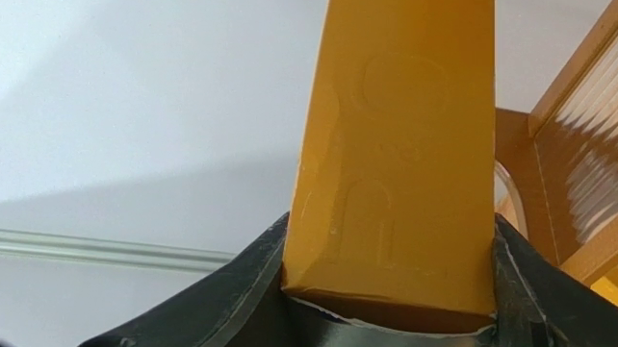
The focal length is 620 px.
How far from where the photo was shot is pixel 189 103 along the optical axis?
0.736 m

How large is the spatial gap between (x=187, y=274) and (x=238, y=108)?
1.475ft

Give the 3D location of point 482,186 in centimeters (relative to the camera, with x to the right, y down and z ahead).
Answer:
(3.4, 0.3, 11.8)

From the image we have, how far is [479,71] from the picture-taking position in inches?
5.06

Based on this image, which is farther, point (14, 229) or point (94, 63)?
point (14, 229)

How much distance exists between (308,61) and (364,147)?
1.802 ft

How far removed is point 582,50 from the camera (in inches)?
14.92

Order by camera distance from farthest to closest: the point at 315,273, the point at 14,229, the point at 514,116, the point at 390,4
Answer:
the point at 14,229, the point at 514,116, the point at 390,4, the point at 315,273

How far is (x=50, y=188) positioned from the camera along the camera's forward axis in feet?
3.059

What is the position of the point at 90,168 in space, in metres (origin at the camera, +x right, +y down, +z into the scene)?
(-0.288, -0.008, 0.877)

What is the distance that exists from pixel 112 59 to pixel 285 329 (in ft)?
2.065

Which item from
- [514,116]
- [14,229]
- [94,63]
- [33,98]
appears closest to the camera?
[514,116]

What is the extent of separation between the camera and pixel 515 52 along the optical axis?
605 millimetres

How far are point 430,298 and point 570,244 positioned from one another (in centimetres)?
31.3

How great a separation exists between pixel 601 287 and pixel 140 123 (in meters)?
0.549

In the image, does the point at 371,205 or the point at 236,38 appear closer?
the point at 371,205

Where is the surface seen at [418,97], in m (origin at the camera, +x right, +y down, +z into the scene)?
(0.023, -0.016, 0.125)

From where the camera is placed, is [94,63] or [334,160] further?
[94,63]

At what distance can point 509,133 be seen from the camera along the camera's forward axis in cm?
43.3

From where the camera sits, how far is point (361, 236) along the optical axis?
4.42 inches

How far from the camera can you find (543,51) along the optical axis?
59.7 centimetres

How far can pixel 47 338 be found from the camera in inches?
40.12

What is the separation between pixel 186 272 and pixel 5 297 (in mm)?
271
